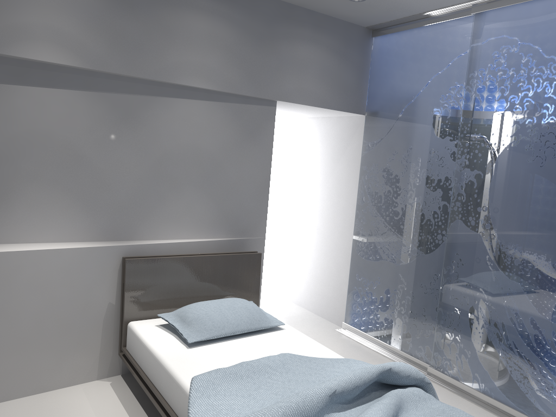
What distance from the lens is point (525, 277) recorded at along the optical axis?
10.1 feet

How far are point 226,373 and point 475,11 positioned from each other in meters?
2.92

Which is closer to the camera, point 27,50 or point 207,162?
point 27,50

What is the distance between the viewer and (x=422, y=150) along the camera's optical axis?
3.78 meters

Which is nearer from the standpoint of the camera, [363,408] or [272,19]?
[363,408]

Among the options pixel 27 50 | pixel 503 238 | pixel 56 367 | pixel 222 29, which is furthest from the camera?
pixel 222 29

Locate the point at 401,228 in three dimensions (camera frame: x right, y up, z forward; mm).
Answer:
(1014, -167, 3955)

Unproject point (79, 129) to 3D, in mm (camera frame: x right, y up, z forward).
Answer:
(-1260, 500, 3048)

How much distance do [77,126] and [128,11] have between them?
80 cm

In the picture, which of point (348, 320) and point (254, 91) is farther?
point (348, 320)

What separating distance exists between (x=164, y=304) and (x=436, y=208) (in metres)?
2.12

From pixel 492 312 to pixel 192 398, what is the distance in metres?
2.14

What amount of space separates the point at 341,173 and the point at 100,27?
8.19 ft

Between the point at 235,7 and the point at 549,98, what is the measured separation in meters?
2.18

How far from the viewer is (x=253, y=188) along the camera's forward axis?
381 cm

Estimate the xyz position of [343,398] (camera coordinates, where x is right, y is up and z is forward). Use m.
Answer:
(0.30, -0.85, 2.16)

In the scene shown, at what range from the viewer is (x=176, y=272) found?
130 inches

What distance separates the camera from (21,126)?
2872mm

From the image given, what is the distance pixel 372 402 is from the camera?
225 cm

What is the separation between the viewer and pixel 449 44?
11.8 feet

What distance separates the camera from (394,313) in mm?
4008

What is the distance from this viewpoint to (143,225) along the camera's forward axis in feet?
11.0

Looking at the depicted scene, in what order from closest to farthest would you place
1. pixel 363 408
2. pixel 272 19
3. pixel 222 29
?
1. pixel 363 408
2. pixel 222 29
3. pixel 272 19
